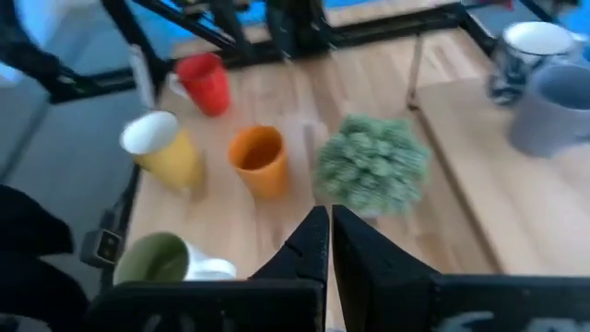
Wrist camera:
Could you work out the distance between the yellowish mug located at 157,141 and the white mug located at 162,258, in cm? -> 18.0 cm
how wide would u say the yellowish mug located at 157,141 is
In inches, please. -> 3.4 in
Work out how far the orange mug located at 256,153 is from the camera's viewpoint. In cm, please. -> 48.3 cm
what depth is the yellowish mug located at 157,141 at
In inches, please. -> 18.5 in
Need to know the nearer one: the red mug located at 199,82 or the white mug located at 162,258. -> the white mug
